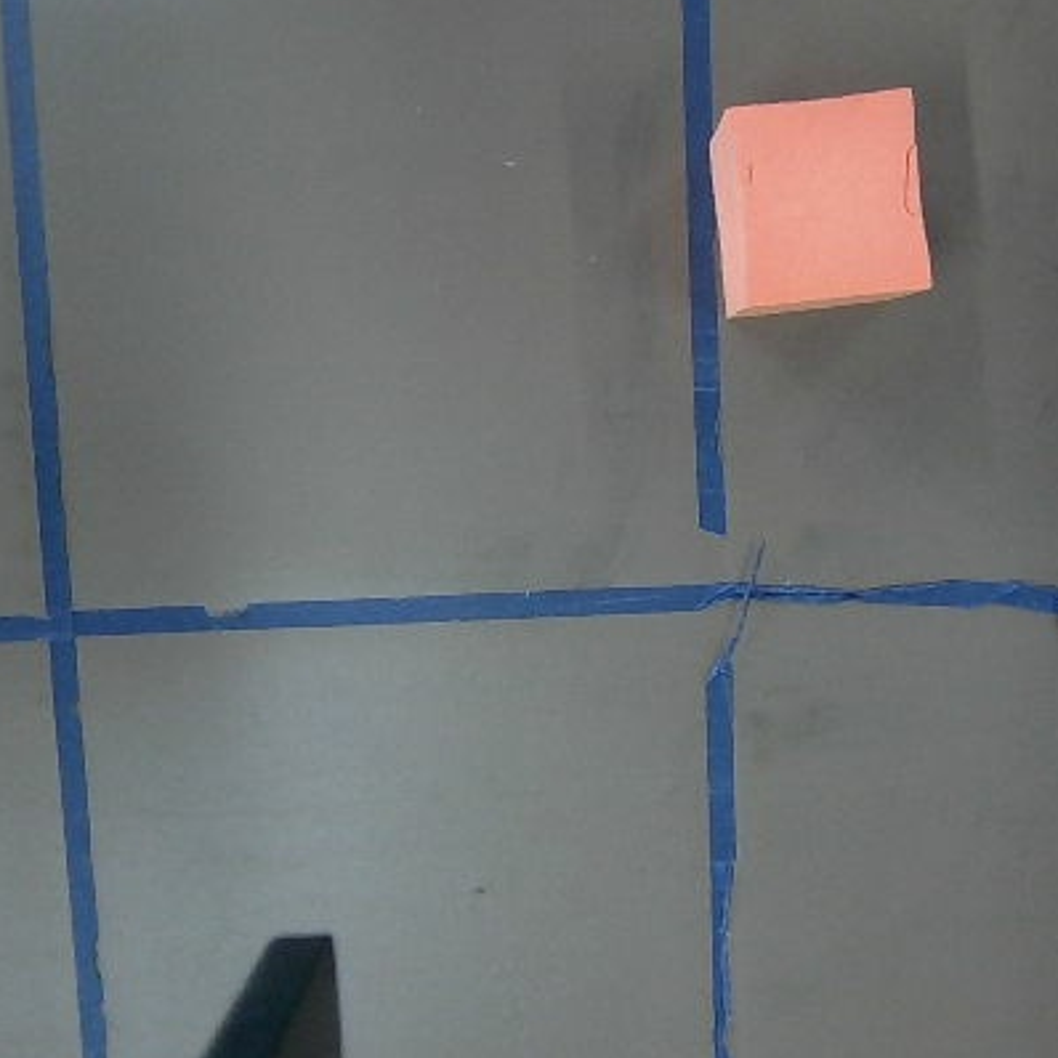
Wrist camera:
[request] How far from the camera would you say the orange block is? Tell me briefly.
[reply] Roughly 390 mm from the viewpoint.
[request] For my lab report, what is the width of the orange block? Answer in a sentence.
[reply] I'd put it at 64 mm.
